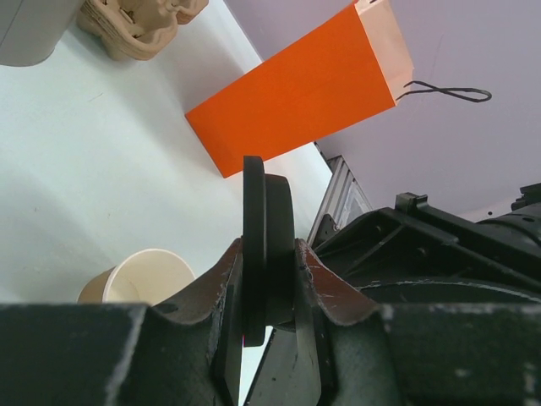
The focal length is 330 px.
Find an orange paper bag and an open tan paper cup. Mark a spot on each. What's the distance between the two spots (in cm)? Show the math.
Orange paper bag: at (296, 93), depth ≈ 39.0 cm
Open tan paper cup: at (139, 277), depth ≈ 33.6 cm
Difference across the image ≈ 26.3 cm
Depth difference = 39.0 - 33.6 = 5.4 cm
Total distance = √(difference across the image² + depth difference²) = √(26.3² + 5.4²) = 26.8 cm
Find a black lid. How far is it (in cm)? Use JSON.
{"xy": [267, 220], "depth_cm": 13.4}
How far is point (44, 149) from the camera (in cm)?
31.8
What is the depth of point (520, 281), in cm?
13.7
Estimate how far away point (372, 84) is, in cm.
34.9
